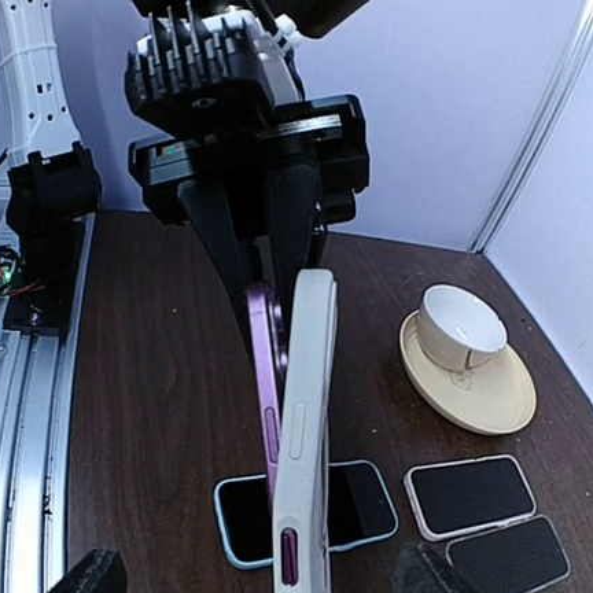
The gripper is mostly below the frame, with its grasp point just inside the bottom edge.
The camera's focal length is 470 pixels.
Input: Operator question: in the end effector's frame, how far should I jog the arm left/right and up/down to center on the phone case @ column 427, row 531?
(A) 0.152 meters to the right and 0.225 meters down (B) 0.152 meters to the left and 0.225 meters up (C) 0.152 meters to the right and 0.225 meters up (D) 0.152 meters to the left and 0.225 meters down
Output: A
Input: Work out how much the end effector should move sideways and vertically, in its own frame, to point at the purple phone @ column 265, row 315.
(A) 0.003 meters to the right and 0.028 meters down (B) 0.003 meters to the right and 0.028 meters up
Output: B
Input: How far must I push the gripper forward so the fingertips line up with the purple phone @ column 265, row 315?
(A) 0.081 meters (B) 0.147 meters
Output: A
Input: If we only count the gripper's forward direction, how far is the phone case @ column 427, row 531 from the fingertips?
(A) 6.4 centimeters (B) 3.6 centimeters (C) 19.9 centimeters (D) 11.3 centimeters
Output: C
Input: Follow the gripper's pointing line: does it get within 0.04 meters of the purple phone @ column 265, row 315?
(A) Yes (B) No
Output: A
